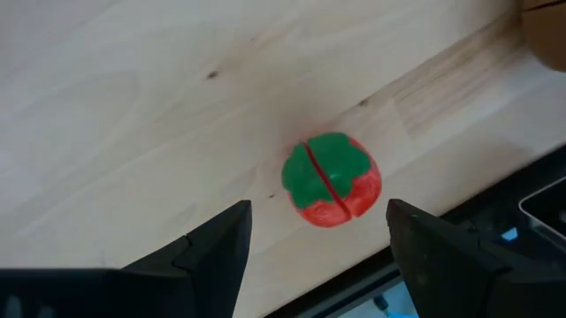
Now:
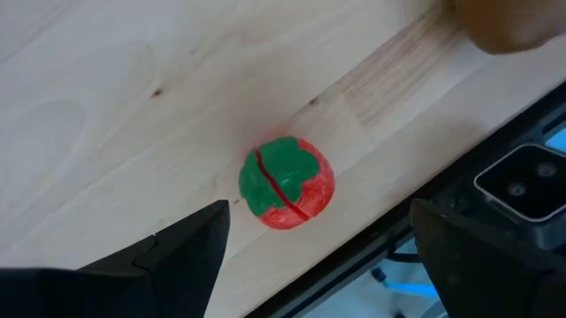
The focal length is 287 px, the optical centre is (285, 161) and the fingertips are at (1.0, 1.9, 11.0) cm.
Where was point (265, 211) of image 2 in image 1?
[310, 204]
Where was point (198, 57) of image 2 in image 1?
[256, 46]
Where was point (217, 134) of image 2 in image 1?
[264, 124]
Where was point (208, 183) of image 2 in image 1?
[246, 173]
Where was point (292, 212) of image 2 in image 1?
[338, 208]
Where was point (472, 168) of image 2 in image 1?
[516, 191]
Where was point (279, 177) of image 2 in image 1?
[328, 171]
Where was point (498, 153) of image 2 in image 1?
[548, 178]
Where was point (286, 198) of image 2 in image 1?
[335, 192]
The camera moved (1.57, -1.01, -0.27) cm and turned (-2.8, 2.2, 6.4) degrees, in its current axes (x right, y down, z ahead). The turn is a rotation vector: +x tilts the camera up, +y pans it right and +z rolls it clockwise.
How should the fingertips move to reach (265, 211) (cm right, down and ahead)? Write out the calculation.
Same point in image 1: (310, 204)
Lens distortion: small
Corrected for the turn = (310, 204) rotated by (2.8, -2.2, -6.4) degrees = (303, 187)
Disparity in x = 303 - 265 = 38 px
Pixels from centre = 303 - 285 = 18 px
Depth = (focal length * move right - pixels from centre * move ahead) / disparity = (287 * 1.57 - 18 * (-0.27)) / 38 = (450.59 - (-4.86)) / 38 = 455.45 / 38 = 12.0 cm
Right of the camera = (x - centre x) * depth / focal length = (265 - 285) * 12.0 / 287 = -0.8 cm
Down from the camera = (y - centre y) * depth / focal length = (211 - 161) * 12.0 / 287 = 2.1 cm
Offset = (right, down, depth) - fingertips = (-0.8, 2.1, 12.0) - (1.0, 1.9, 11.0) = (-1.8, 0.2, 1.0) cm
Between the fingers? maybe
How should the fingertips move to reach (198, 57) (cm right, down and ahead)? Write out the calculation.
Same point in image 1: (256, 46)
Lens distortion: small
Corrected for the turn = (256, 46) rotated by (2.8, -2.2, -6.4) degrees = (230, 33)
Disparity in x = 230 - 198 = 32 px
Pixels from centre = 230 - 285 = -55 px
Depth = (focal length * move right - pixels from centre * move ahead) / disparity = (287 * 1.57 - (-55) * (-0.27)) / 32 = (450.59 - 14.85) / 32 = 435.74 / 32 = 13.6 cm
Right of the camera = (x - centre x) * depth / focal length = (198 - 285) * 13.6 / 287 = -4.1 cm
Down from the camera = (y - centre y) * depth / focal length = (57 - 161) * 13.6 / 287 = -4.9 cm
Offset = (right, down, depth) - fingertips = (-4.1, -4.9, 13.6) - (1.0, 1.9, 11.0) = (-5.1, -6.8, 2.6) cm
Between the fingers? no
